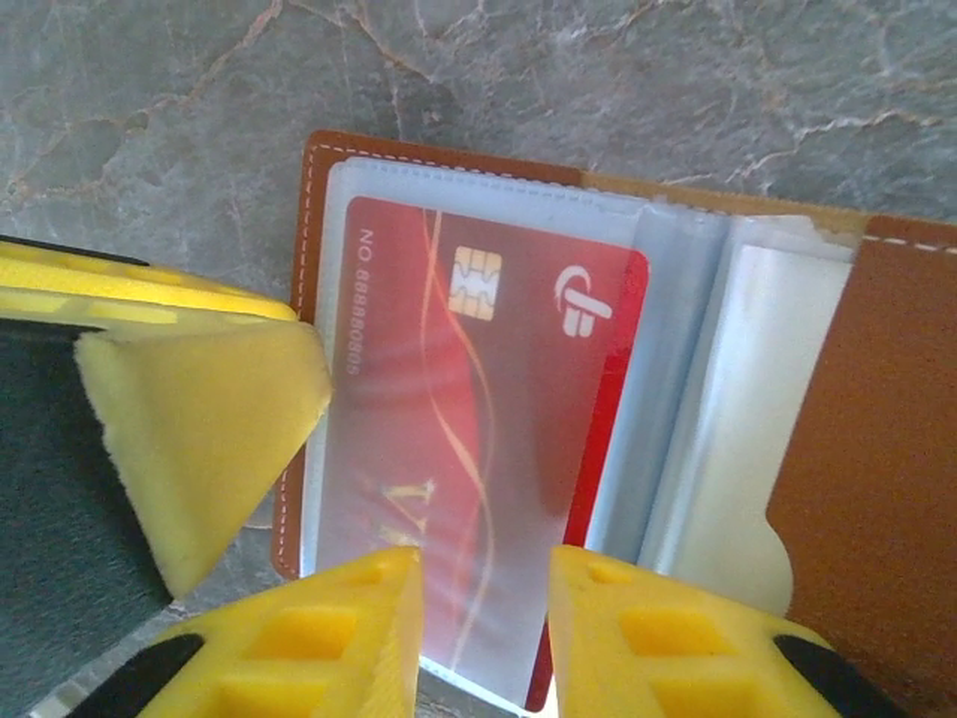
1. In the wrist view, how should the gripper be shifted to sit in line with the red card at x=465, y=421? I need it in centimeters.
left: 0.4; up: 1.8
